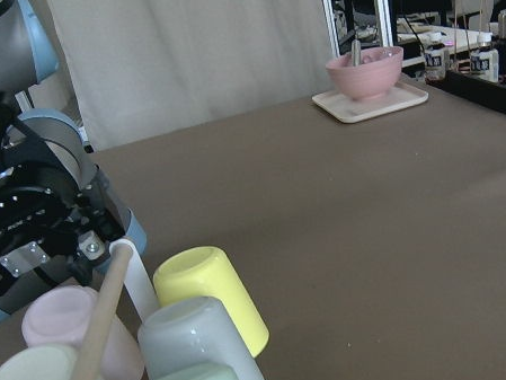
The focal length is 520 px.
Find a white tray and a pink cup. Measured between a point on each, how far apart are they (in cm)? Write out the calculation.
White tray: pixel (402, 95), depth ≈ 126.0 cm
Pink cup: pixel (58, 319), depth ≈ 35.8 cm
Offset in the image plane ≈ 57.1 cm
Depth offset = 126.0 - 35.8 = 90.2 cm
Total distance = √(offset in the image plane² + depth offset²) = √(57.1² + 90.2²) = 106.8 cm
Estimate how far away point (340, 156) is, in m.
1.001
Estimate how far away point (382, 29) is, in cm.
146.2
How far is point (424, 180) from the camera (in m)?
0.823
